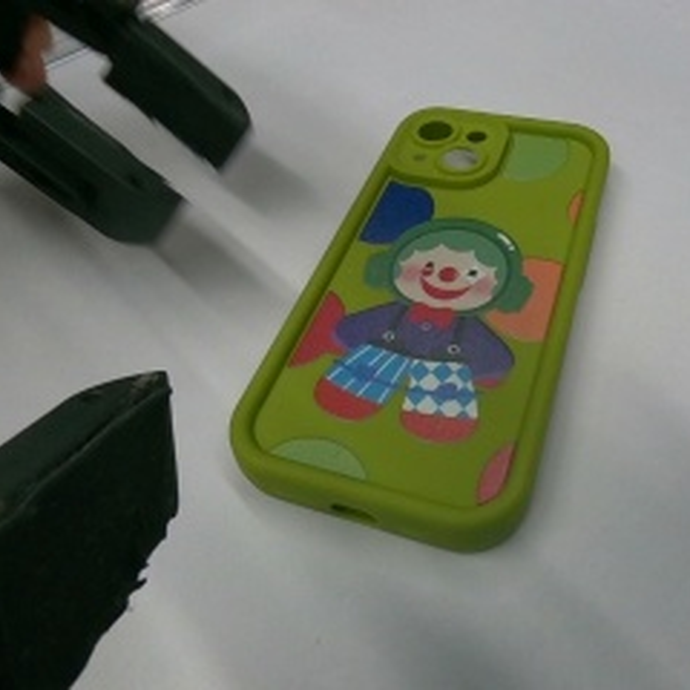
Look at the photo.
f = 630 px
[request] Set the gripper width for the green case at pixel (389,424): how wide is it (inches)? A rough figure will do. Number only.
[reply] 3
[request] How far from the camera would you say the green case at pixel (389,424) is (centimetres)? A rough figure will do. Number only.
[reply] 15
